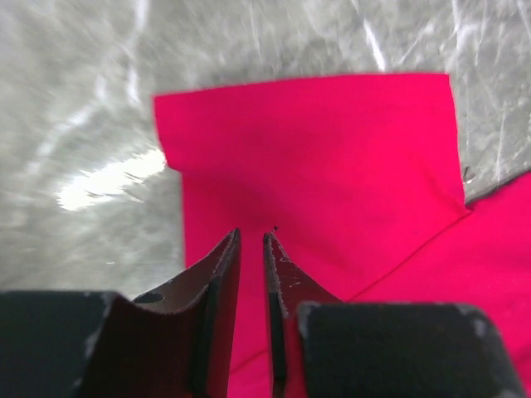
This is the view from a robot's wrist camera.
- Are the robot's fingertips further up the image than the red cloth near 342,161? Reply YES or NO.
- NO.
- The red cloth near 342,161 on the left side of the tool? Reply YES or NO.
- NO
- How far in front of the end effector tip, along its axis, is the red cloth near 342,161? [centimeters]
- That'd be 6.4 centimeters.
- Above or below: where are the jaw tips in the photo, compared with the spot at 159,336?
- In the photo, the jaw tips are above the spot at 159,336.
